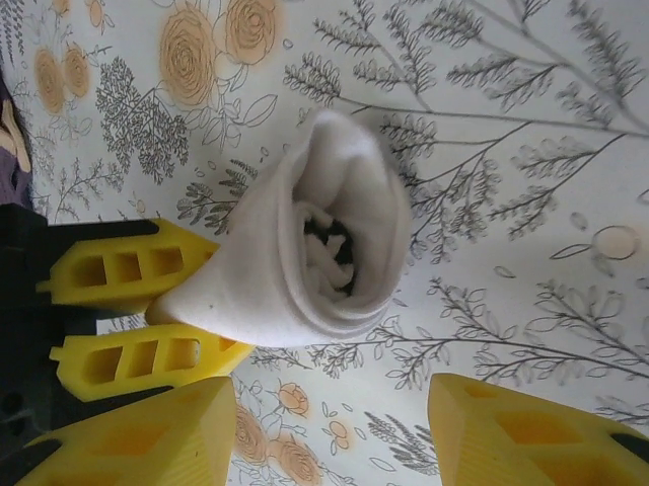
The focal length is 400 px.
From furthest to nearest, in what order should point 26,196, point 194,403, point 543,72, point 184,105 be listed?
point 26,196
point 184,105
point 543,72
point 194,403

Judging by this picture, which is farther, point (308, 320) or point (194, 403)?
point (308, 320)

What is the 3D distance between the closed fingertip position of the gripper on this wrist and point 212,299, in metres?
0.05

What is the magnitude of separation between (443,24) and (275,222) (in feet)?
0.23

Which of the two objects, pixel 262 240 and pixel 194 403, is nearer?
pixel 194 403

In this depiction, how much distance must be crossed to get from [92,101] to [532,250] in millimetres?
243

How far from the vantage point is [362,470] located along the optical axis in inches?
6.74

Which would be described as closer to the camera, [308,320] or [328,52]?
[308,320]

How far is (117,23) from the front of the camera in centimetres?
19.6

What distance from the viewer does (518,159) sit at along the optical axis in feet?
0.35

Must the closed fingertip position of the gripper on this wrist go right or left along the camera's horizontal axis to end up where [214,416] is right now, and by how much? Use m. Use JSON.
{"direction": "left", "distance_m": 0.024}

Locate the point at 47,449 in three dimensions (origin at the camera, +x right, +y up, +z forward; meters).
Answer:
(-0.044, -0.032, 0.061)

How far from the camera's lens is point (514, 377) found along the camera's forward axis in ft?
0.40

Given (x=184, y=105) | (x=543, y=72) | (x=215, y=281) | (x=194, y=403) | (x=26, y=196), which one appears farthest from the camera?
(x=26, y=196)

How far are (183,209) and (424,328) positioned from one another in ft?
0.44

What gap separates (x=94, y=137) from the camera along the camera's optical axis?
23.7 cm

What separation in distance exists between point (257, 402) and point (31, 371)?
0.362ft

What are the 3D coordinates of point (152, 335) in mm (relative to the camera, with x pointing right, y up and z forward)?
(-57, -30, 128)

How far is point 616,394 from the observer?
0.10 m

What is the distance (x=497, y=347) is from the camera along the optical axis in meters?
0.12

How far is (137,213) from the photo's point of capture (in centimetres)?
22.9

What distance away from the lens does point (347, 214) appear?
4.86 inches

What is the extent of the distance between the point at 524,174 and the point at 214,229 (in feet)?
0.45

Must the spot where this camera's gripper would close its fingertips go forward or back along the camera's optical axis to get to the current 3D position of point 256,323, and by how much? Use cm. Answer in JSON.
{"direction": "forward", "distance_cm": 1.8}

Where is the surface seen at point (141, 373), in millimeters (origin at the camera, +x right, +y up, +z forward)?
(-59, -42, 125)

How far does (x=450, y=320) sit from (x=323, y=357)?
6.2 cm

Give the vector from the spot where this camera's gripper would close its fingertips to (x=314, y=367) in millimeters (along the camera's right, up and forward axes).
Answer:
(-7, -19, 79)
